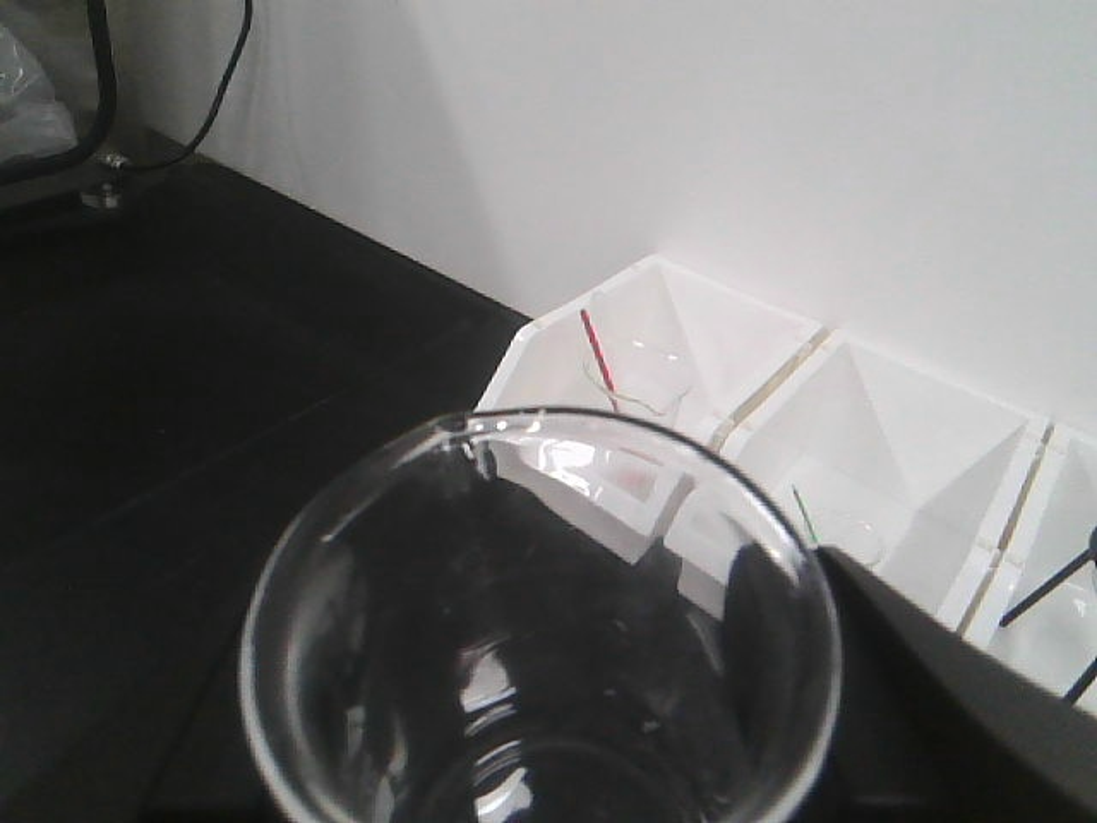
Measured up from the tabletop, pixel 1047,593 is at 49mm.
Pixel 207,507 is 0mm above the tabletop.
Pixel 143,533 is 0mm above the tabletop.
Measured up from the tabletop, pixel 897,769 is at 348mm.
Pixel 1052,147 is 283mm above the tabletop.
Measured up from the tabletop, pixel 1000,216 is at 233mm.
